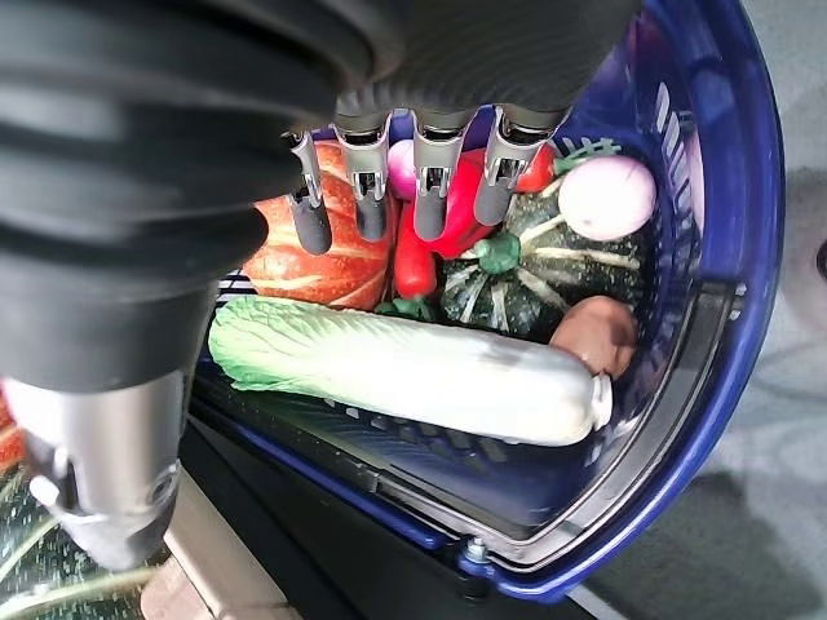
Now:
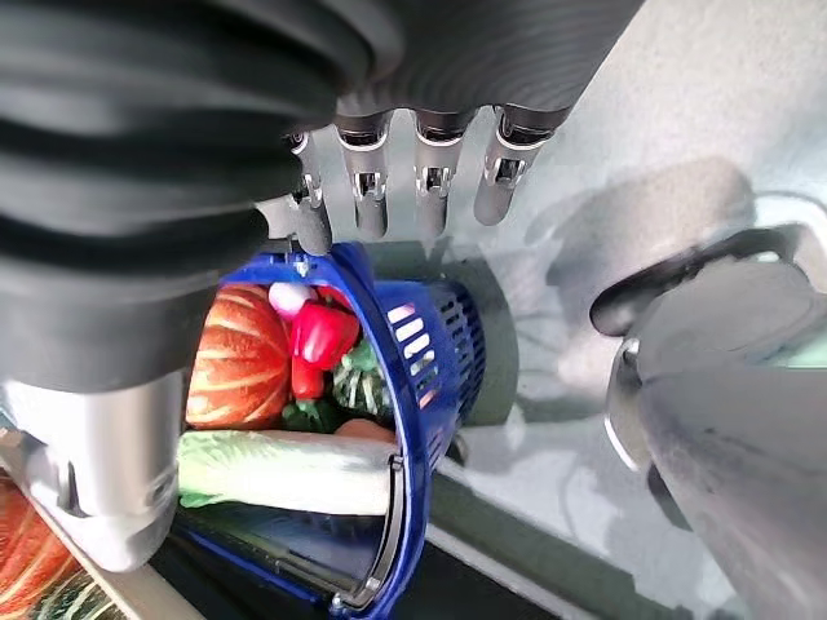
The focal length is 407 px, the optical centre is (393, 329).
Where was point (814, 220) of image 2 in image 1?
out of view
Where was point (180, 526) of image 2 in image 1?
[230, 409]
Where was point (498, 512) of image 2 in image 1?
hidden
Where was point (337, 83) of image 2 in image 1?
on the gripper
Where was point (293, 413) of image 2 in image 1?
[398, 304]
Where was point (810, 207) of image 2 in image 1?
out of view
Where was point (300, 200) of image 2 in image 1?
on the gripper
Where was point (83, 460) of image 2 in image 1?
on the gripper
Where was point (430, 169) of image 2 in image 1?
on the gripper
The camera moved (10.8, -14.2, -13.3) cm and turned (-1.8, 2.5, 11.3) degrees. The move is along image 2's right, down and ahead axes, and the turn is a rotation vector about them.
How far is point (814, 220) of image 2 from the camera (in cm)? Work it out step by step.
In image 1: out of view, so can't triangulate
Depth: about 42.5 cm
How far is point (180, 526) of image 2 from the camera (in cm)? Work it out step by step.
In image 1: (230, 409)
Lens distortion: small
Corrected for the turn = (230, 409) rotated by (1.8, -2.5, -11.3) degrees = (228, 430)
Shift in y = 430 - 526 = -96 px
Pixels from centre = 430 - 329 = 101 px
Depth = (focal length * move down - pixels from centre * move ahead) / shift = (407 * (-14.2) - 101 * (-13.3)) / (-96) = (-5779.4 - (-1343.3)) / (-96) = -4436.1 / (-96) = 46.2 cm
